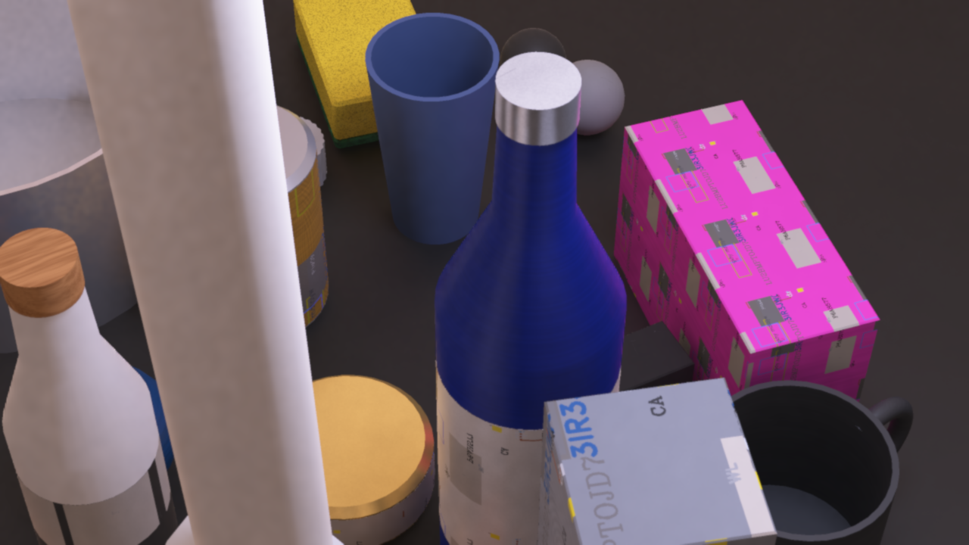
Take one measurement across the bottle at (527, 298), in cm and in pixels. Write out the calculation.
Actual size ≈ 7.5 cm
Endpoints: (434, 298), (625, 298)
Apparent size = 625 − 434 = 191 px
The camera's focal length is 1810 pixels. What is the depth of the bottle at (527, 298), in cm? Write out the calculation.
Distance = focal length × actual size / apparent size = 1810 × 7.5 / 191 = 71.1 cm
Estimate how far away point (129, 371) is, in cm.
73.0
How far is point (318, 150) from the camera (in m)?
1.004
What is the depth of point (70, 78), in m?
1.048
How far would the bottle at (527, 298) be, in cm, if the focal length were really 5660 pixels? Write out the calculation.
Distance = focal length × actual size / apparent size = 5660 × 7.5 / 191 = 222.3 cm
